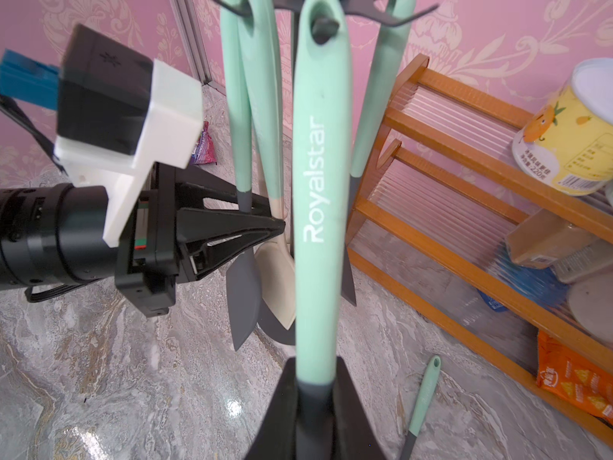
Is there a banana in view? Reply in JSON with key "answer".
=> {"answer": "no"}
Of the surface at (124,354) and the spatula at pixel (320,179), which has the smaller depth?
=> The spatula at pixel (320,179), it seems.
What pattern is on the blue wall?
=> The wall is pink, with a floral pattern
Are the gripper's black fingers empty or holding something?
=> Holding a utensil
